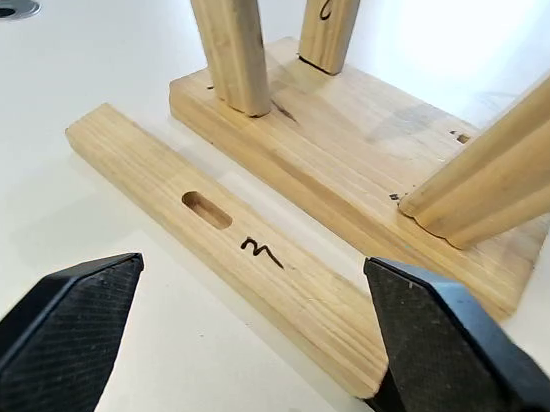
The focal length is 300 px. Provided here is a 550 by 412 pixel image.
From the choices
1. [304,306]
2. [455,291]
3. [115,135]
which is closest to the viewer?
[455,291]

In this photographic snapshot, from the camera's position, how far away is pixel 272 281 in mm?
156

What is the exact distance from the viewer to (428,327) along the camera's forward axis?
0.066 metres

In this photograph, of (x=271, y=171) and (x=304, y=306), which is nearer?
(x=304, y=306)

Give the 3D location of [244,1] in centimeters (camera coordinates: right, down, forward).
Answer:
(-1.8, -11.6, 18.7)

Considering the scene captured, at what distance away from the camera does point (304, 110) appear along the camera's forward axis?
250 mm

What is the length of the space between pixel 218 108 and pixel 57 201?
4.95 inches

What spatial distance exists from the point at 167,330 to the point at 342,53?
259 millimetres

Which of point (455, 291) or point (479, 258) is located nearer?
point (455, 291)

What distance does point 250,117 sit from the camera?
0.234 meters

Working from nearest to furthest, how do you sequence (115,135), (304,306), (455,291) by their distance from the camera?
(455,291) < (304,306) < (115,135)

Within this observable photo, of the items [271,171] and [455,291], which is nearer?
[455,291]

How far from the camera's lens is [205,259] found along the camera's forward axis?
170 millimetres

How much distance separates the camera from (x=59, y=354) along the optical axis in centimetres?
5.9

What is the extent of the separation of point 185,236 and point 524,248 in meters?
0.209

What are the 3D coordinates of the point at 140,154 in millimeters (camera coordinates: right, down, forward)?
(-89, -33, 200)

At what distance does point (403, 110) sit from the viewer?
0.272 m

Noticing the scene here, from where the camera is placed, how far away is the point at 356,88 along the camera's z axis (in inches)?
11.12

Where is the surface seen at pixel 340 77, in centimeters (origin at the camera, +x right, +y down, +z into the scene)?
(5.8, -11.4, 28.9)

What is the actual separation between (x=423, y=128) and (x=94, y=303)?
10.40 inches

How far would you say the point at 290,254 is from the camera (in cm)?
16.9

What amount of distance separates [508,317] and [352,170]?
0.123 metres
